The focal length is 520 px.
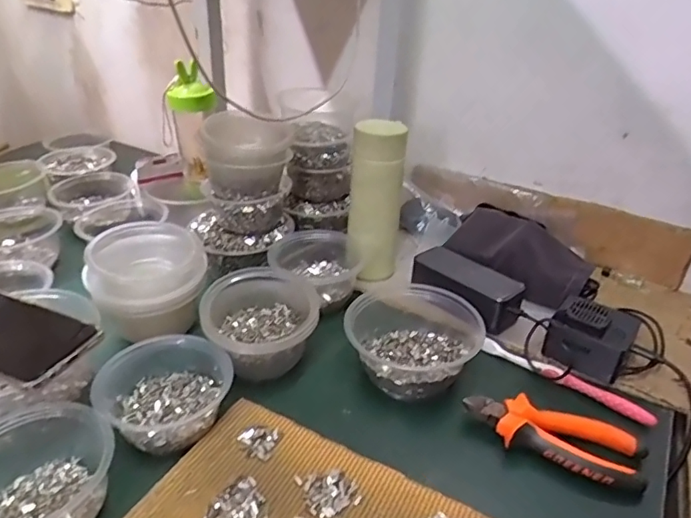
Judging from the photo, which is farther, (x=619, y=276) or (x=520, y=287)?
(x=619, y=276)

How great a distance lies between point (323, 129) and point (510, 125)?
0.897ft

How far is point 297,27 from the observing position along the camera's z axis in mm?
837

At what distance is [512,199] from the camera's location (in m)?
0.744

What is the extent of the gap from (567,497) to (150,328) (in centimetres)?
44.9

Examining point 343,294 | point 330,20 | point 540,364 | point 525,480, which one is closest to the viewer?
point 525,480

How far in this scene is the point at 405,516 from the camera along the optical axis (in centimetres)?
40.1

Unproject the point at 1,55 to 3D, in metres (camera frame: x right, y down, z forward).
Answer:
(-0.867, -0.514, 1.321)

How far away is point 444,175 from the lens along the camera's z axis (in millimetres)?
791

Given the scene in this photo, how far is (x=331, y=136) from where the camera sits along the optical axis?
701mm

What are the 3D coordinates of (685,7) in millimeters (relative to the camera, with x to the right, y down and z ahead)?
(325, -240, 500)

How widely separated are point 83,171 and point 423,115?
1.781 feet

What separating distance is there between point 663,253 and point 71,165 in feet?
2.864

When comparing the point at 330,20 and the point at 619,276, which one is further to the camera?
the point at 330,20

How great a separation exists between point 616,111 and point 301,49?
1.590ft

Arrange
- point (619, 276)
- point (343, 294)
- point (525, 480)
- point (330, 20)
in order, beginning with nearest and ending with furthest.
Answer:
point (525, 480)
point (343, 294)
point (619, 276)
point (330, 20)

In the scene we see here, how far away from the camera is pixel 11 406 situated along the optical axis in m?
0.452

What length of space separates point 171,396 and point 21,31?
1157mm

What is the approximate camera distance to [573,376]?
20.63 inches

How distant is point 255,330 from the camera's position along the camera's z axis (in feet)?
1.748

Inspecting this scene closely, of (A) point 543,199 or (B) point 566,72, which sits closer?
(B) point 566,72

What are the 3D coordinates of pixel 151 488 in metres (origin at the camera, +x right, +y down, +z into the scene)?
(-0.156, 0.184, 0.421)

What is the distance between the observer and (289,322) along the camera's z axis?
55.6cm
